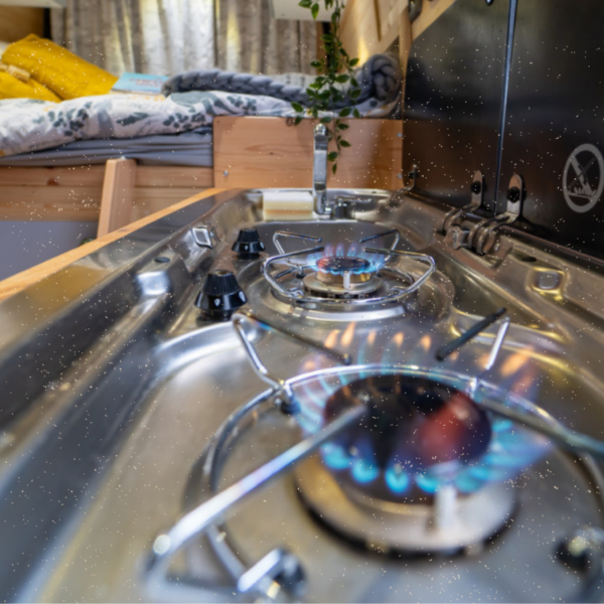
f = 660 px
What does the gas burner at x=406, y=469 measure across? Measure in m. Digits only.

0.068

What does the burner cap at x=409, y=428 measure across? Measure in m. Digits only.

0.060

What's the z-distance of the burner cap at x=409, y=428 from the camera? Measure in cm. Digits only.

24.2

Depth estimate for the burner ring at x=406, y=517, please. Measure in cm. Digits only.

21.6

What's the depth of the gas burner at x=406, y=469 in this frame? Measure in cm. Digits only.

22.5

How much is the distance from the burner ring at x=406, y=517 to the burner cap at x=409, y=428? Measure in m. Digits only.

0.036

